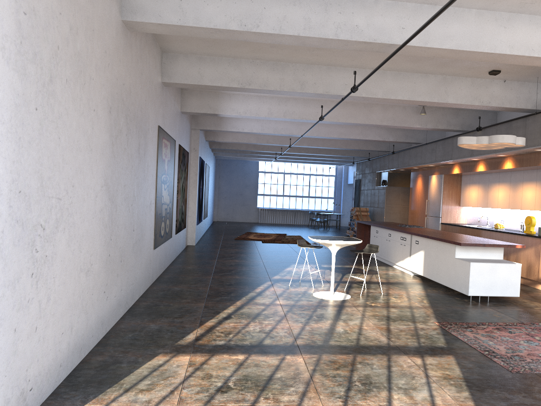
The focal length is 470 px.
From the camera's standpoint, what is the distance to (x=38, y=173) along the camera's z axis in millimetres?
3182

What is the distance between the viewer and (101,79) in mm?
4554

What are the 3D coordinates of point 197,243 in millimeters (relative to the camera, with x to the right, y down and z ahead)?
(-2913, 945, 14644)

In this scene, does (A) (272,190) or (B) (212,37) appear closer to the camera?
(B) (212,37)

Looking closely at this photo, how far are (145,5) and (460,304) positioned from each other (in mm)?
6202

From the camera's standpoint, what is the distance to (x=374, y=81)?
8.51 meters

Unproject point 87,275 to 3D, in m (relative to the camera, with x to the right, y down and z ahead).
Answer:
(-1.90, 0.59, 4.39)

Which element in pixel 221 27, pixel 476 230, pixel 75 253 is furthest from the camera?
pixel 476 230

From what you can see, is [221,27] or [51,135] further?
[221,27]

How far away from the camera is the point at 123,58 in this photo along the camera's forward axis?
539 cm

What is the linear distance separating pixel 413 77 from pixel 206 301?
5.41 metres

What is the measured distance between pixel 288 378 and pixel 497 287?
16.4 ft

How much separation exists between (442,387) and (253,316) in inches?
108

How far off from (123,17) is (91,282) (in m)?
2.93

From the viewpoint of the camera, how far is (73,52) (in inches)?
148

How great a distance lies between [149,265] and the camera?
25.2 feet

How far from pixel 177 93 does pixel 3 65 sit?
7791 mm

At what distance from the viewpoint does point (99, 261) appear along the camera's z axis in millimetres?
4752

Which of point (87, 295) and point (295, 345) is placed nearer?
point (87, 295)

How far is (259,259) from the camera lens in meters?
11.6

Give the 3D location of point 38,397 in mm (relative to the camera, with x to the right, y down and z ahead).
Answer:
(-1802, 1319, 3346)

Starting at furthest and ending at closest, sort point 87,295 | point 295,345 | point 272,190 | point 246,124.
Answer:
point 272,190, point 246,124, point 295,345, point 87,295

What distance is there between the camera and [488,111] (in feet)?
38.6
